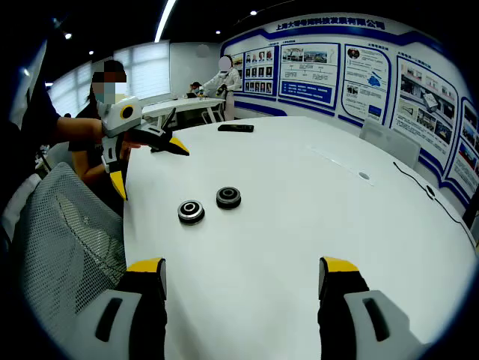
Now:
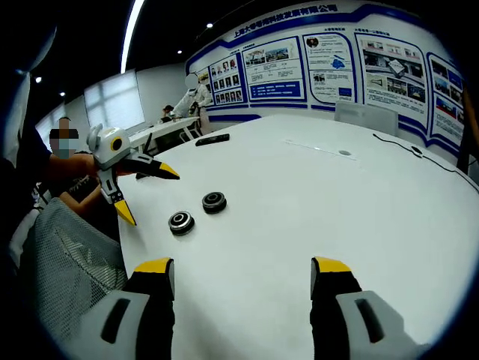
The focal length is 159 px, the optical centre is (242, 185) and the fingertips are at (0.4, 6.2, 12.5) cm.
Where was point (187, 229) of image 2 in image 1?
[196, 220]
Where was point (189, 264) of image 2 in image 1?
[195, 257]
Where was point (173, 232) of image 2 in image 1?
[181, 220]
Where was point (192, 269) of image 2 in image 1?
[198, 262]
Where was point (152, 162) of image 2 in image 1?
[162, 135]
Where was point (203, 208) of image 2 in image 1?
[217, 202]
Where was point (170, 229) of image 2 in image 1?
[178, 216]
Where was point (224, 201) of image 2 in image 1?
[239, 199]
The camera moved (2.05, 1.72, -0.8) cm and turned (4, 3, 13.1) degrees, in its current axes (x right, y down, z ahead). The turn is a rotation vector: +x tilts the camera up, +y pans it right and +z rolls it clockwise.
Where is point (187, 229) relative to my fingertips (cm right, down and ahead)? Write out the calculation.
Same point in image 1: (196, 220)
Lens distortion: small
Corrected for the turn = (196, 220) rotated by (-4, -3, -13.1) degrees = (197, 243)
Disparity in y = 243 - 229 = 14 px
Pixels from centre = 243 - 185 = 58 px
Depth = (focal length * move down - pixels from centre * move ahead) / disparity = (159 * 1.72 - 58 * (-0.8)) / 14 = (273.48 - (-46.4)) / 14 = 319.88 / 14 = 22.8 cm
Right of the camera ≈ -8.5 cm
Down from the camera ≈ 6.7 cm
From the fingertips = (right, down, depth) - fingertips = (-8.5, 6.7, 22.8) - (0.4, 6.2, 12.5) = (-8.9, 0.5, 10.3) cm
Would the fingertips close on that exact spot? no
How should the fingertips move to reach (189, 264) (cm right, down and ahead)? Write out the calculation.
Same point in image 1: (195, 257)
Lens distortion: significant, but it mostly cancels in the depth
Corrected for the turn = (195, 257) rotated by (-4, -3, -13.1) degrees = (204, 282)
Disparity in y = 282 - 264 = 18 px
Pixels from centre = 282 - 185 = 97 px
Depth = (focal length * move down - pixels from centre * move ahead) / disparity = (159 * 1.72 - 97 * (-0.8)) / 18 = (273.48 - (-77.6)) / 18 = 351.08 / 18 = 19.5 cm
Right of the camera ≈ -7.4 cm
Down from the camera ≈ 11.0 cm
From the fingertips = (right, down, depth) - fingertips = (-7.4, 11.0, 19.5) - (0.4, 6.2, 12.5) = (-7.8, 4.8, 7.0) cm
Would the fingertips close on that exact spot? no
